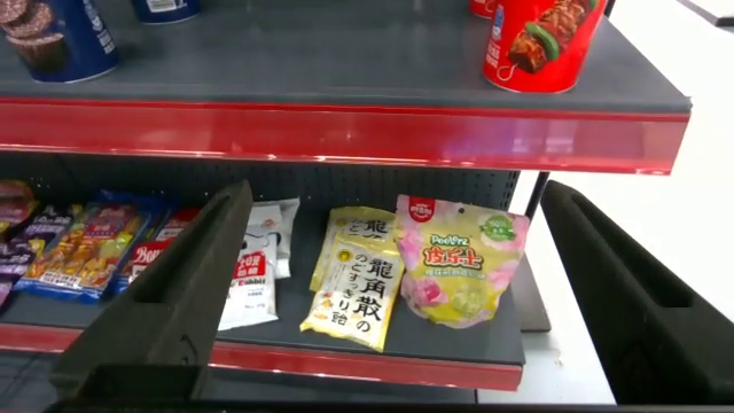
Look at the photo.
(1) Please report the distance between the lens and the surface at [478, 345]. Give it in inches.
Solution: Depth: 22.4 inches.
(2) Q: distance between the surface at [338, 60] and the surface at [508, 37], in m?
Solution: About 0.130 meters, straight-line.
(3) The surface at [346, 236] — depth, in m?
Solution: Looks like 0.683 meters.
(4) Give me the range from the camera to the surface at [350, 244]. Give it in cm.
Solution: The depth is 66.8 centimeters.
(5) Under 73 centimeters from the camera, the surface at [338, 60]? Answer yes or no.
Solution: Yes
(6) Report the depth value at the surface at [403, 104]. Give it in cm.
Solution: Its depth is about 24.9 centimeters.
